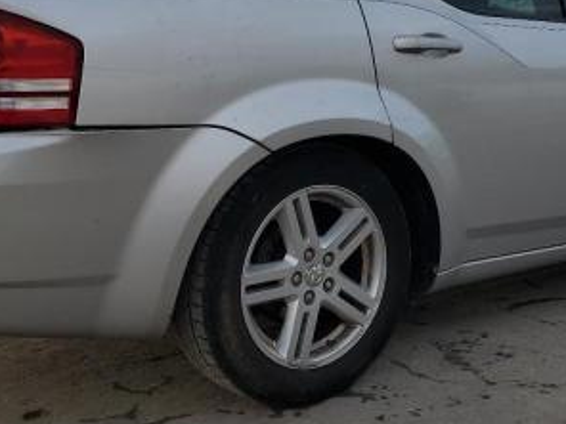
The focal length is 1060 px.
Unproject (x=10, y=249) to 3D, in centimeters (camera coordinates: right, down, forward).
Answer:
(-65, 9, 261)

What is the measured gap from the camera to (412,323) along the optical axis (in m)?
3.84

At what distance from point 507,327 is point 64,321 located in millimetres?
1702

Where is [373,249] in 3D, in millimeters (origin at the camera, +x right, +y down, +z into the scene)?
(273, 112, 3183)

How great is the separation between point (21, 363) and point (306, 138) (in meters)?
1.33

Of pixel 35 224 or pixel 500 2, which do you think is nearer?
pixel 35 224

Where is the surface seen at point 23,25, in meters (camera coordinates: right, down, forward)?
(-0.62, -0.45, 2.57)

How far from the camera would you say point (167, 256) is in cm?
275

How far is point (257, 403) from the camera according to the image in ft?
10.2

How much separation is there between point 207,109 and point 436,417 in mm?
1082

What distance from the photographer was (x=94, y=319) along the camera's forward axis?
9.09ft

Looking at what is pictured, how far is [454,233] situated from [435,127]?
0.37 meters

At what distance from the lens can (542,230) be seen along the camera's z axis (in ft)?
11.9

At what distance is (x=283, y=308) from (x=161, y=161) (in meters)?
0.64

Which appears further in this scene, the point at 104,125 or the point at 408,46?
the point at 408,46

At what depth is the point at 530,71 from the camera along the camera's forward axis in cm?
345

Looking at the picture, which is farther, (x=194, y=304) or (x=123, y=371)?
(x=123, y=371)

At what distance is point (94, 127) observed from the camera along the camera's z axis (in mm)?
2606

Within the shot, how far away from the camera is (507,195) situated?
11.3 ft

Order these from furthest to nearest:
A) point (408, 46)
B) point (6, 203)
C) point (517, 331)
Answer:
1. point (517, 331)
2. point (408, 46)
3. point (6, 203)

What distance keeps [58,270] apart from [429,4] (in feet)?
4.65

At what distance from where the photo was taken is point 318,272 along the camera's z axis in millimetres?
3057

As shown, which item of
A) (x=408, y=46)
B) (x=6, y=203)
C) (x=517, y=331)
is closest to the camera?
(x=6, y=203)
